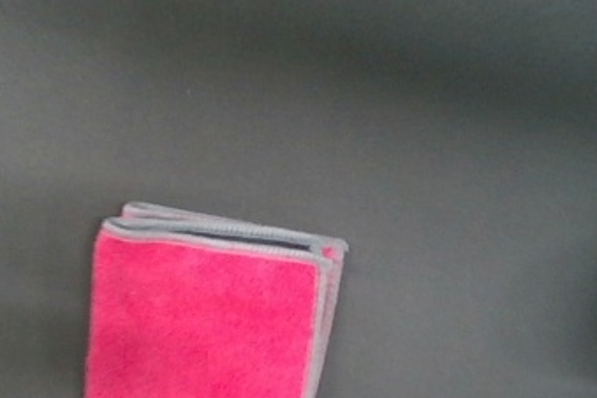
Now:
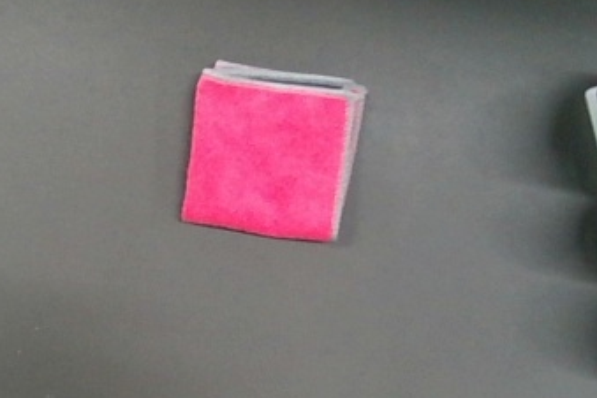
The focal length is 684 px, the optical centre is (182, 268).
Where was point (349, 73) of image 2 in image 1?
[321, 220]
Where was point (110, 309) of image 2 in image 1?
out of view
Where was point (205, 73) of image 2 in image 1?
[106, 227]
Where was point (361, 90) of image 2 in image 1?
[339, 248]
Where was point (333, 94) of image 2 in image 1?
[297, 257]
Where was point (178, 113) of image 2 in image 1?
[76, 272]
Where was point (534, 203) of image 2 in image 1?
out of view
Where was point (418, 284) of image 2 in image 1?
out of view
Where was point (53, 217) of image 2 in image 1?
out of view
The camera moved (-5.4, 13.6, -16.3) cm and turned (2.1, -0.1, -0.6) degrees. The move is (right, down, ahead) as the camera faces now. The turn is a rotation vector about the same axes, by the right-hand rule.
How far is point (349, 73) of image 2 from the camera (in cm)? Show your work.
Match in image 1: (321, 220)
Lens distortion: small
Without the rotation = (321, 220) rotated by (-2.1, 0.1, 0.6) degrees = (322, 247)
Parallax in y = 247 - 73 = 174 px
Pixels from centre = 247 - 268 = -21 px
Depth = (focal length · move down - pixels from centre · move ahead) / parallax = (684 · 13.6 - (-21) · (-16.3)) / 174 = (9302.4 - 342.3) / 174 = 8960.1 / 174 = 51.5 cm
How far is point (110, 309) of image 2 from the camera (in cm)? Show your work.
Match in image 1: out of view, so can't triangulate
Depth by eye ≈ 56.5 cm
